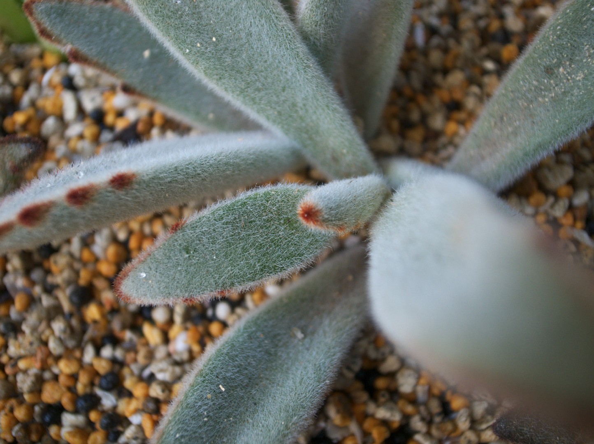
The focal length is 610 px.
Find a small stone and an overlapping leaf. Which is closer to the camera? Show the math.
Small stone: pixel (555, 176), depth ≈ 8.8 cm
Overlapping leaf: pixel (226, 248), depth ≈ 6.8 cm
Depths: 6.8 < 8.8
Answer: overlapping leaf
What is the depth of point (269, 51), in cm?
7.2
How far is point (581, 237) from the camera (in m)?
0.084
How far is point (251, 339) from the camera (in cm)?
7.5
